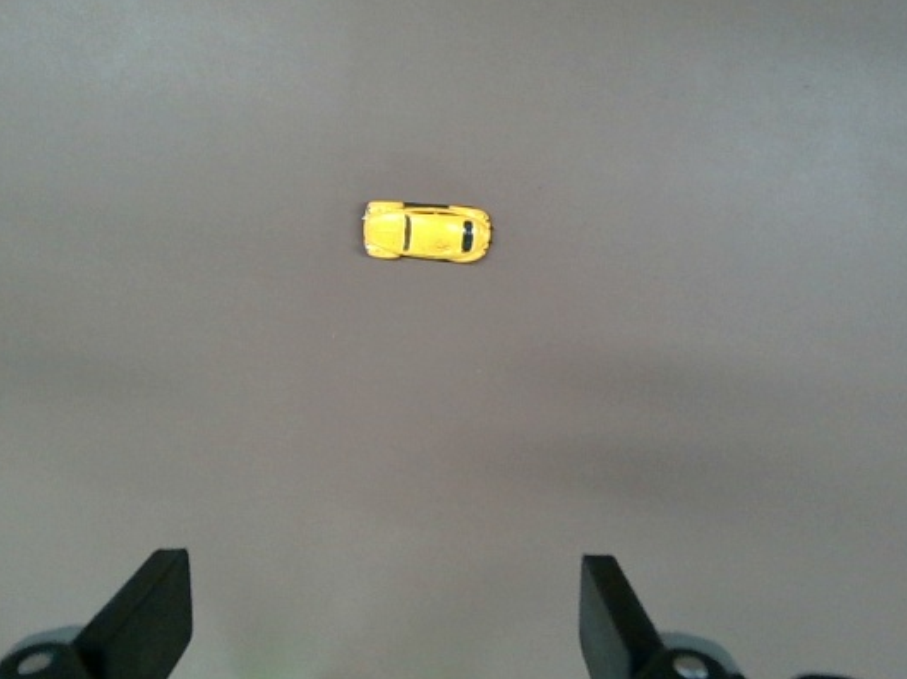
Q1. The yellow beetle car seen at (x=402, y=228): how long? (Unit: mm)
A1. 105 millimetres

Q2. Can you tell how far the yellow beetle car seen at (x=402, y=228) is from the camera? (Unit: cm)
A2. 54.1 centimetres

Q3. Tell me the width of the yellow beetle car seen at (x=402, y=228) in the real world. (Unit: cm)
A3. 4.5 centimetres

